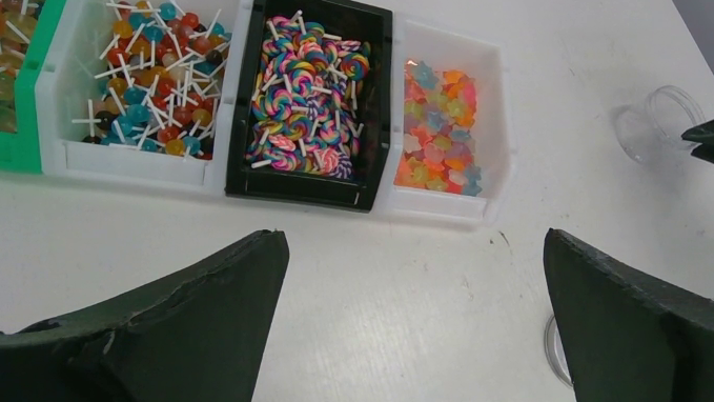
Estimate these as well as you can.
| lateral move to align with the black bin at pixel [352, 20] (centimeters; count right as positive) | -6 |
| fingers to the black bin forward along the gripper's axis (centimeters) | 30 |
